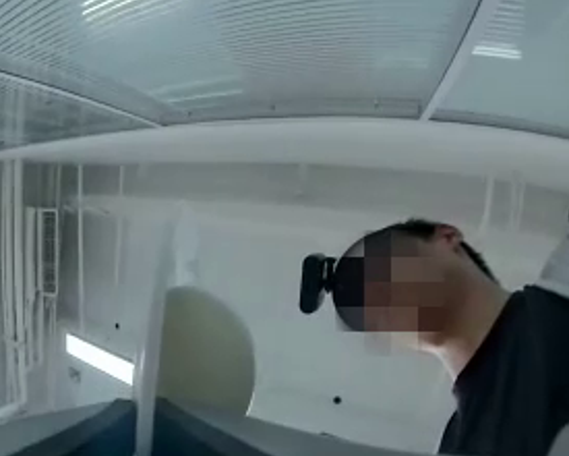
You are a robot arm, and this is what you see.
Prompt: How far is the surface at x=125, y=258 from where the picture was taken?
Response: 2.68 m

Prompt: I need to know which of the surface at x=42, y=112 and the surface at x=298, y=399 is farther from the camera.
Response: the surface at x=298, y=399

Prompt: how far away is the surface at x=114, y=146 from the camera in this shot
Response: 1.79 m

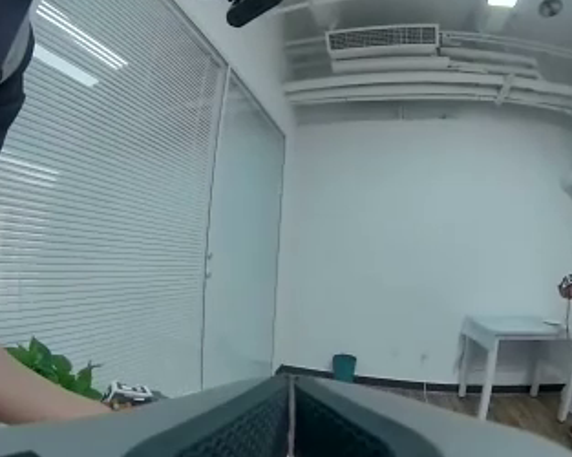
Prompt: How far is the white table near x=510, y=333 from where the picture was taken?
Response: 1.49 m

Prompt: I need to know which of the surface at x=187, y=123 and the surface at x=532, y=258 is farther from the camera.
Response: the surface at x=532, y=258

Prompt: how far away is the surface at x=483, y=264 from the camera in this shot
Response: 2.11 m

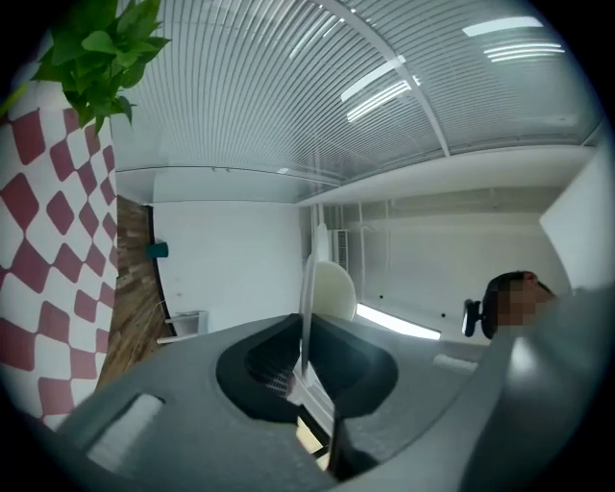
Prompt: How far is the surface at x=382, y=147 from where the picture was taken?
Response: 0.78 m

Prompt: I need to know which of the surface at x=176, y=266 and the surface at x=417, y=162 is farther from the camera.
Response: the surface at x=176, y=266

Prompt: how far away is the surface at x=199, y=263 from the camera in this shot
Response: 1.90 m

